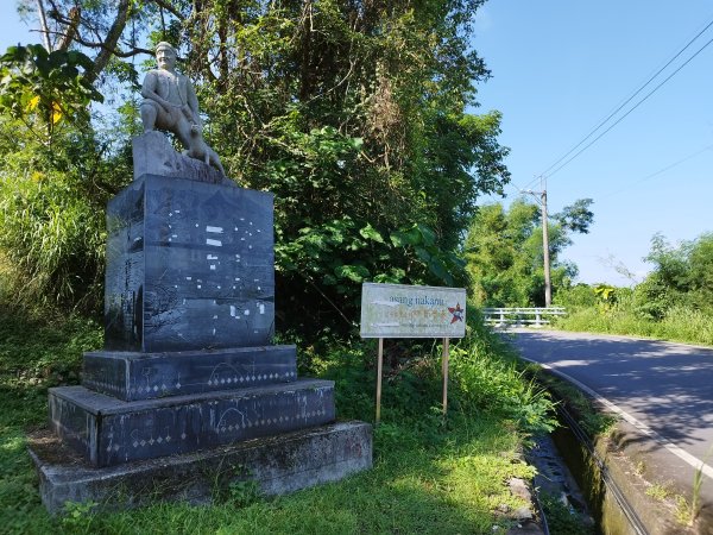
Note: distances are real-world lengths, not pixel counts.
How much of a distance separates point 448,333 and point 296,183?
2995mm

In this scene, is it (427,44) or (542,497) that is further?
(427,44)

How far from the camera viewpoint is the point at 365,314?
4.72 metres

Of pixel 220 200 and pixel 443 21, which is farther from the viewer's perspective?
pixel 443 21

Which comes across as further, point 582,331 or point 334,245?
point 582,331

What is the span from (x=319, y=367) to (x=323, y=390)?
2.34 metres

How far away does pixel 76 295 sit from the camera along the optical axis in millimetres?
6715

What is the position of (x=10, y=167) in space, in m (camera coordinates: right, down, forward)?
(-5.03, -1.46, 7.32)

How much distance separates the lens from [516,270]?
35906 mm

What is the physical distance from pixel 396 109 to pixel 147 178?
418cm

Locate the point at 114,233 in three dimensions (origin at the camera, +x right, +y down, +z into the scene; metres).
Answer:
(-2.01, -0.28, 4.19)

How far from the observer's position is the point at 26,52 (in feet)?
12.4

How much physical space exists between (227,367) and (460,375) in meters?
3.10

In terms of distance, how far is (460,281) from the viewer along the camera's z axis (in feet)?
28.3

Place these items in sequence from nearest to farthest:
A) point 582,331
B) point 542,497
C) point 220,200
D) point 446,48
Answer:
1. point 220,200
2. point 542,497
3. point 446,48
4. point 582,331

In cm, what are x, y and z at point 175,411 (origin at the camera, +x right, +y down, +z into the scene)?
(-115, 92, 319)

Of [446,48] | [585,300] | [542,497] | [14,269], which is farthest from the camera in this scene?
[585,300]

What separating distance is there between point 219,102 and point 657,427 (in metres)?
6.85

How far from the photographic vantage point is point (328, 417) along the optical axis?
3994mm

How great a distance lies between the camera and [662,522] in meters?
3.52

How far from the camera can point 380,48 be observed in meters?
7.16

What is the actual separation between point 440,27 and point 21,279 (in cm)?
804

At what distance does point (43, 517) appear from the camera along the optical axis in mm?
2602
